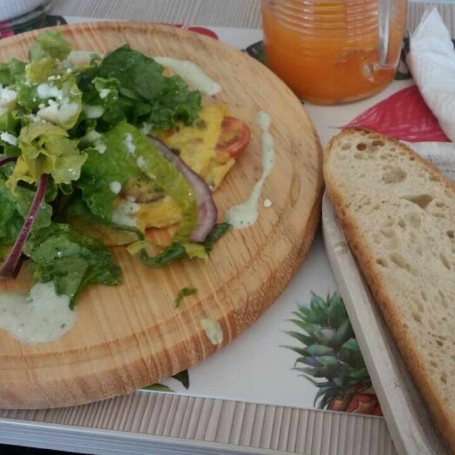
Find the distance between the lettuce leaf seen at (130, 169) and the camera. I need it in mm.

Approx. 557 mm.

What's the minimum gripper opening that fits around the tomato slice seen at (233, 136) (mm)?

Approx. 25 mm.

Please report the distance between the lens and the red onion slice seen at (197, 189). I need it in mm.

Approx. 557 mm.

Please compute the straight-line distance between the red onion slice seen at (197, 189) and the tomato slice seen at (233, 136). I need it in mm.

Approx. 52 mm.

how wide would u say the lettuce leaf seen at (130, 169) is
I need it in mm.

Approx. 69 mm.

